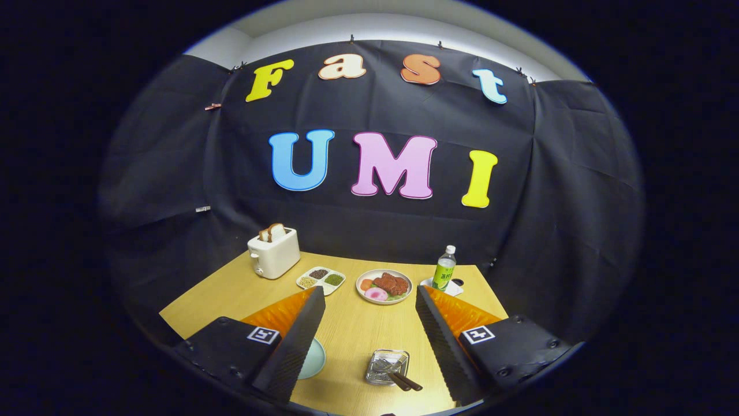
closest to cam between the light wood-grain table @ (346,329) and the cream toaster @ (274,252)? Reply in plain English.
That's the light wood-grain table.
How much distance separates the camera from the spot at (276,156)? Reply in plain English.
Looks like 0.755 m.
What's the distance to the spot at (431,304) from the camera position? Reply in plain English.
I'd say 0.113 m.
